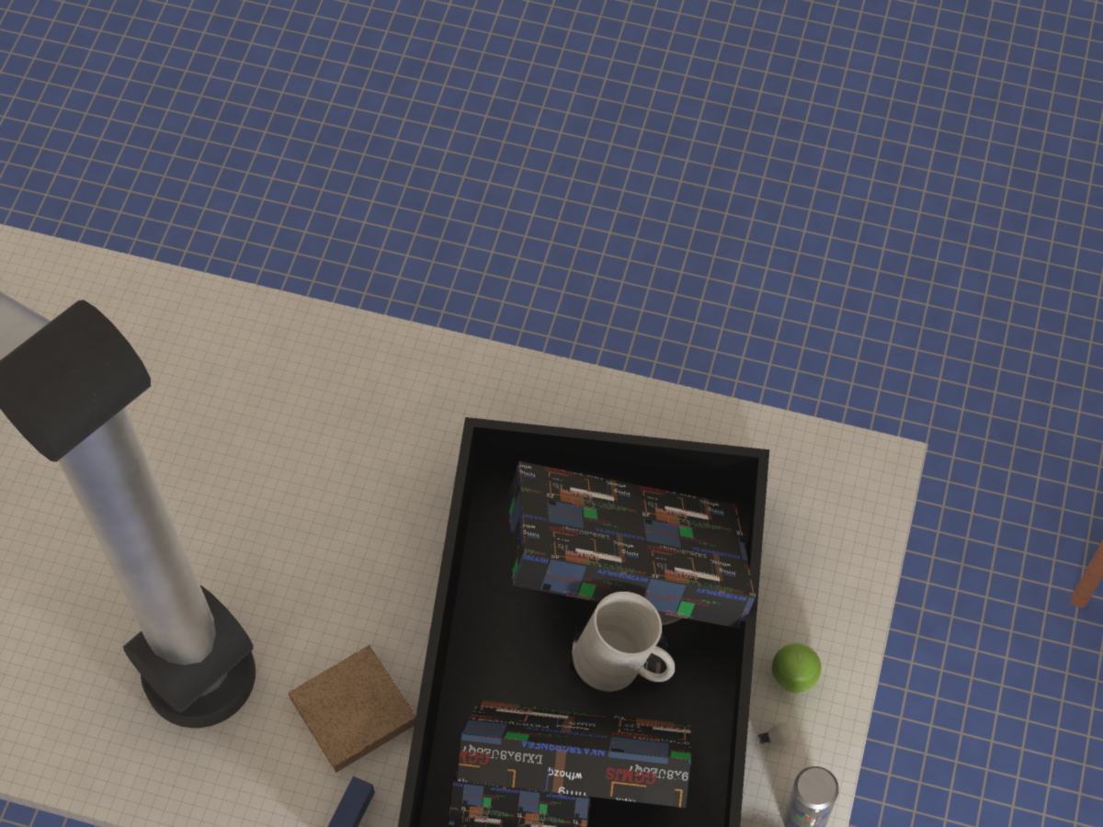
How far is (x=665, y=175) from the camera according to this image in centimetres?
369.1

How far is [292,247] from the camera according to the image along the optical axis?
3612mm

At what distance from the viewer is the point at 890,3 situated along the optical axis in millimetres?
3893

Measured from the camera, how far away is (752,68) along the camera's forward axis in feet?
12.512

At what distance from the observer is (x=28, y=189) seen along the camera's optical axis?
367.6cm

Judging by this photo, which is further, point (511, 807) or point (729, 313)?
point (729, 313)

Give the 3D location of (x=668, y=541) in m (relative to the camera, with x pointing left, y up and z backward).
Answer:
(-0.148, -0.161, -2.493)

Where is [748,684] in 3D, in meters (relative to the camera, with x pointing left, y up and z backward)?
(-0.241, -0.330, -2.416)

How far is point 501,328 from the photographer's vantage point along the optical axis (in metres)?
3.527

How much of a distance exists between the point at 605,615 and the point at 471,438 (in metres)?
0.305

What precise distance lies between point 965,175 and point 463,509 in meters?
1.533

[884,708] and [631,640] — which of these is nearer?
[631,640]

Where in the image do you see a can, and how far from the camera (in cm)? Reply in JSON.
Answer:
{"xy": [812, 798], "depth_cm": 233.1}

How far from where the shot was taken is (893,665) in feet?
10.542

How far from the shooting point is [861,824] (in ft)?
10.118

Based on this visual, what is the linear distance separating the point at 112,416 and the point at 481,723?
2.200 ft

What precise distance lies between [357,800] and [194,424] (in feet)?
1.979

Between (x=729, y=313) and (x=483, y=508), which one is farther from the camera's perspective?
(x=729, y=313)
